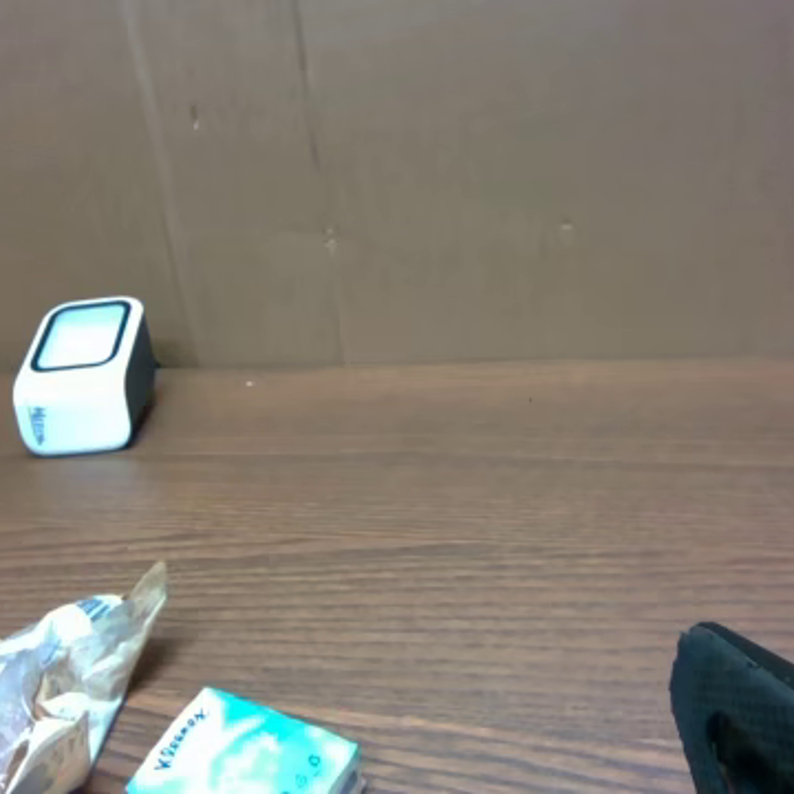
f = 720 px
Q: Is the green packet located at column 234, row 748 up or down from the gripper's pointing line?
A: down
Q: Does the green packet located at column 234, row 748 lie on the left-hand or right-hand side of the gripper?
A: left
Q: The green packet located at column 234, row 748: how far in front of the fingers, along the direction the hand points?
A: 11.4 cm
